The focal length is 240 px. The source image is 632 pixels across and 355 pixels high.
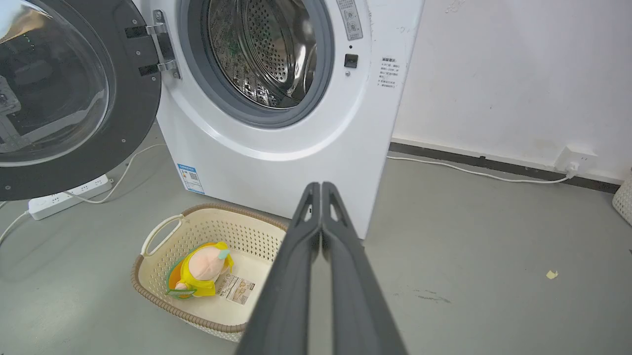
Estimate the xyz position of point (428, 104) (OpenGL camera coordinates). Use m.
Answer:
(0.436, 0.270, -0.925)

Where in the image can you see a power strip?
(64, 197)

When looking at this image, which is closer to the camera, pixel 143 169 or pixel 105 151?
pixel 105 151

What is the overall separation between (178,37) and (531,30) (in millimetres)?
973

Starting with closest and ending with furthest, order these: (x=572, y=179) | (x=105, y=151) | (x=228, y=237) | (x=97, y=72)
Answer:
(x=97, y=72)
(x=105, y=151)
(x=228, y=237)
(x=572, y=179)

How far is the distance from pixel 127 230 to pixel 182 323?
37.2 cm

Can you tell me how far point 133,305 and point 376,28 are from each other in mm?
761

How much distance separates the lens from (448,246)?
2.288ft

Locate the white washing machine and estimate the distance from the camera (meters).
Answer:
[277, 162], 0.600 meters

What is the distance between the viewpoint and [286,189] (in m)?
0.645

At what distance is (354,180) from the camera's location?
55.5cm

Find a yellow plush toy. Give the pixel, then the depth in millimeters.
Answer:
[199, 269], 478 millimeters

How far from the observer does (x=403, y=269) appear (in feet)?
2.101

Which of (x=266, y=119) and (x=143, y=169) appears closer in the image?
(x=266, y=119)

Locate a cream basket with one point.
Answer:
(163, 237)

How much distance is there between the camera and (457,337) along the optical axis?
51.1cm

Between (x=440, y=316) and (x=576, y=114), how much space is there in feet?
2.740

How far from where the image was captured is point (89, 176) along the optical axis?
1.658 feet

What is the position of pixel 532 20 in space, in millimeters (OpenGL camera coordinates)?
(645, 457, -683)

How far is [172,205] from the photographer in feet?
2.624

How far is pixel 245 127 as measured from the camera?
592 mm
